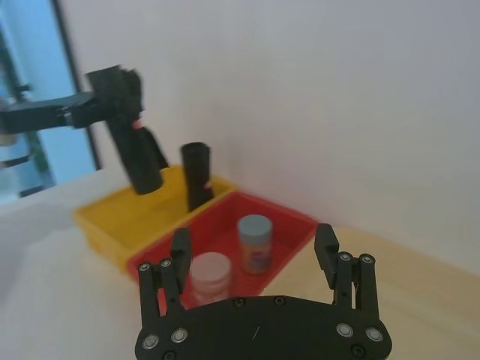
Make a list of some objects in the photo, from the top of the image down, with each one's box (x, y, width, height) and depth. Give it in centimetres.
yellow bin: [74, 166, 162, 106]; 55.8 cm
jar with gray lid: [237, 214, 35, 60]; 41.5 cm
jar with white lid: [190, 252, 42, 53]; 34.7 cm

